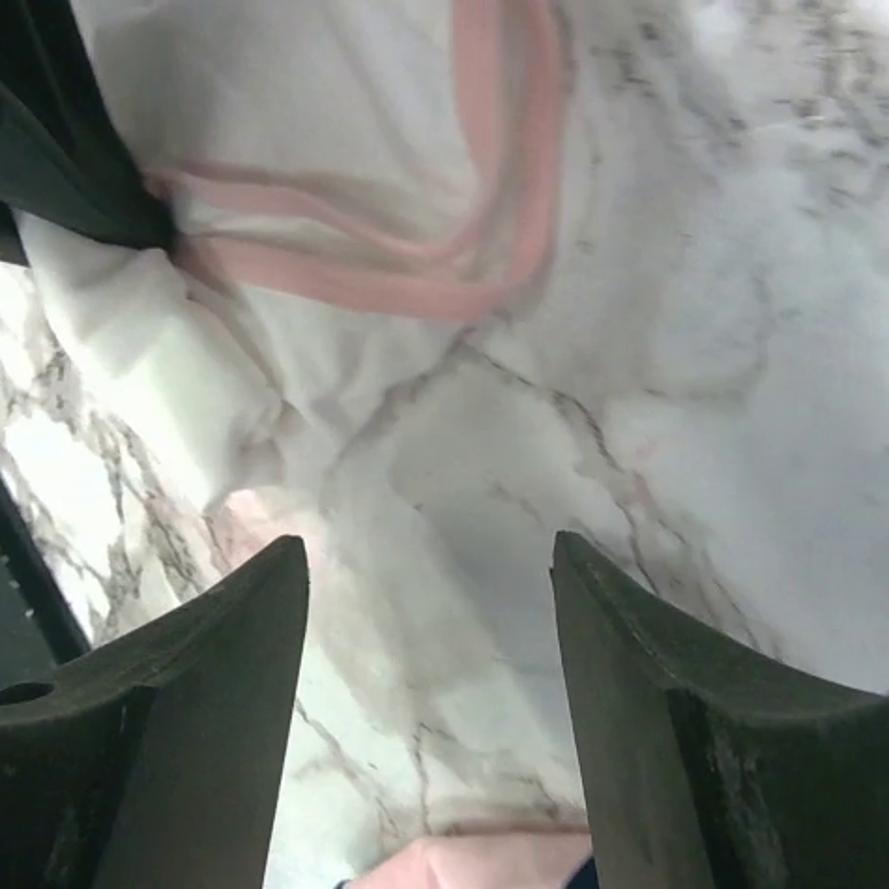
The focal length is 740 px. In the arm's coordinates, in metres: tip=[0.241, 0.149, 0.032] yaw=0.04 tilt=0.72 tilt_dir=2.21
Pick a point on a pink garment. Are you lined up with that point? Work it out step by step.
Pink garment: pixel (517, 865)
Where the gripper would land if lowered vertically: (473, 514)
Offset right in the picture: about 0.013 m
Offset up in the picture: about -0.092 m
Picture right, in the arm's axes = (cos(yaw), sin(yaw)) = (cos(0.04), sin(0.04)) = (0.999, 0.040)
Picture up, in the arm's axes = (-sin(yaw), cos(yaw)) = (-0.040, 0.999)
Move = offset right * picture right + offset up * picture up = 0.013 * (0.999, 0.040) + (-0.092) * (-0.040, 0.999) = (0.017, -0.091) m
New position = tip + move = (0.241, 0.149) + (0.017, -0.091) = (0.258, 0.058) m
Length of the move = sqrt(0.017^2 + (-0.091)^2) = 0.093 m
Lined up (within 0.02 m)? 0.093 >= 0.02, so no
